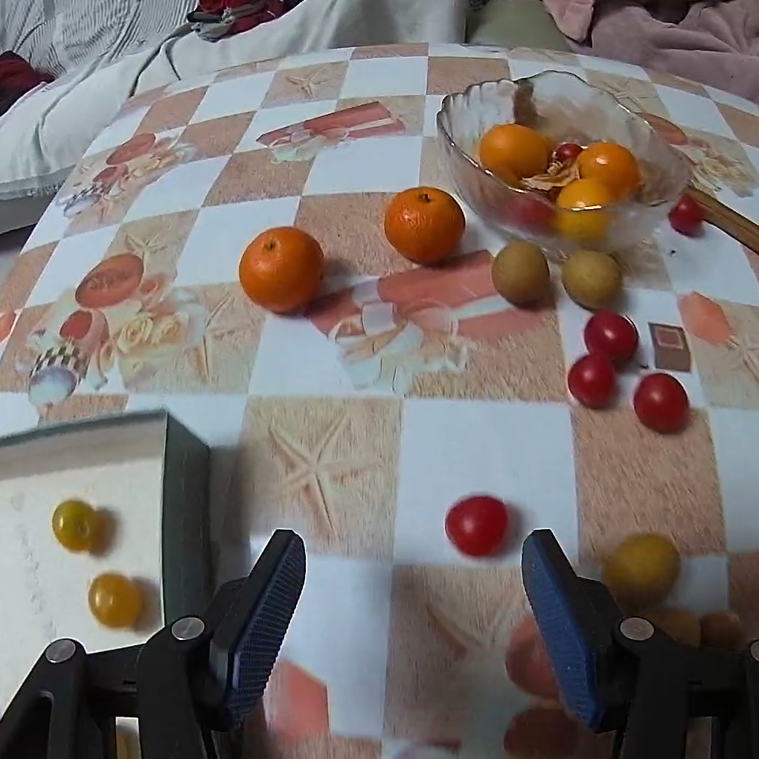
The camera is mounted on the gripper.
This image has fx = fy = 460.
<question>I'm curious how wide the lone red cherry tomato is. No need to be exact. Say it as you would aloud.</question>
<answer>Twenty millimetres</answer>
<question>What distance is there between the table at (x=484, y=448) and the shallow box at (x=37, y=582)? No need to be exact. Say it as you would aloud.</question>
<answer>Two hundred eight millimetres</answer>
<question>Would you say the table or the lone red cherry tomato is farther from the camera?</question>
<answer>The table</answer>
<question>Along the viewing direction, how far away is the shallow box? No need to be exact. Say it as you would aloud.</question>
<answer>One hundred forty-six millimetres</answer>
